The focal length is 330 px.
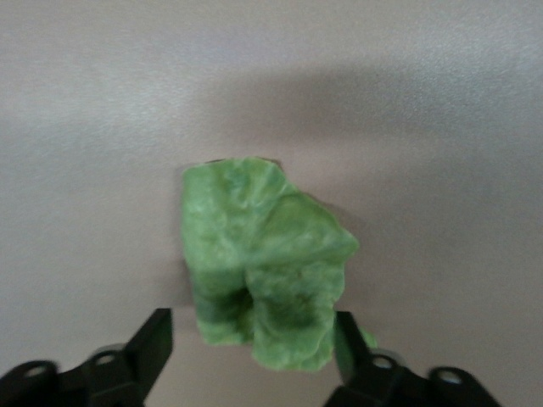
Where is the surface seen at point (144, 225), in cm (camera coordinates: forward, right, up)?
(17.2, -6.8, -0.9)

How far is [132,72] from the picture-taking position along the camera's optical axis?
0.491ft

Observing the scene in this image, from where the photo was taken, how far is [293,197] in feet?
0.532

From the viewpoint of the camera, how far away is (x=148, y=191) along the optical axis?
167 mm

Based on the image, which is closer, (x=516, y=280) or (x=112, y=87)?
(x=112, y=87)

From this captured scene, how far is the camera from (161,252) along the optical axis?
177 mm

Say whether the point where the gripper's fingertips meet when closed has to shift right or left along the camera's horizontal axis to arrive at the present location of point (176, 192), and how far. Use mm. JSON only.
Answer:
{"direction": "left", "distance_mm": 40}

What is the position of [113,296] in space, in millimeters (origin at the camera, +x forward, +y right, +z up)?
(184, -91, -50)

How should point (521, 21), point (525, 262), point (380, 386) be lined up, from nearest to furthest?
point (380, 386) → point (521, 21) → point (525, 262)

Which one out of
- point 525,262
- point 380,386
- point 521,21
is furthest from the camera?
point 525,262

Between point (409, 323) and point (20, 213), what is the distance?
222mm

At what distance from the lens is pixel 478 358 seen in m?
0.201

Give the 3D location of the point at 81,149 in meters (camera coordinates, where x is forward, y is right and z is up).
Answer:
(0.160, -0.094, 0.028)

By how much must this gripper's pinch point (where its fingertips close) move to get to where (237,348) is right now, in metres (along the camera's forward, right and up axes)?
(0.032, -0.011, -0.023)

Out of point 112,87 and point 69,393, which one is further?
point 112,87

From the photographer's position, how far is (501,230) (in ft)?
0.577

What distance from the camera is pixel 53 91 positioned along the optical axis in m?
0.152

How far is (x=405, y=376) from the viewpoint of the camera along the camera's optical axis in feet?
0.353

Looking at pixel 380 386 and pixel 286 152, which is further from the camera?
pixel 286 152

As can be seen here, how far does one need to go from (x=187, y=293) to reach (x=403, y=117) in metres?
0.147

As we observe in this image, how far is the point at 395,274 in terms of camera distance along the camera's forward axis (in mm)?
183

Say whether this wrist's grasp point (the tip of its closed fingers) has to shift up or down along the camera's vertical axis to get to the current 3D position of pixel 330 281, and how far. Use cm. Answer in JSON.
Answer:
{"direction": "up", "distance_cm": 2.5}

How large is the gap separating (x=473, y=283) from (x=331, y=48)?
0.149 meters

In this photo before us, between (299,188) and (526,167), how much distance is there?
0.116 m

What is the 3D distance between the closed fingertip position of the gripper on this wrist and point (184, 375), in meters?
0.071

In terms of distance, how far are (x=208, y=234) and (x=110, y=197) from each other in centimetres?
5.6

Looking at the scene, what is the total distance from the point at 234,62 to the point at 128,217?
3.71 inches
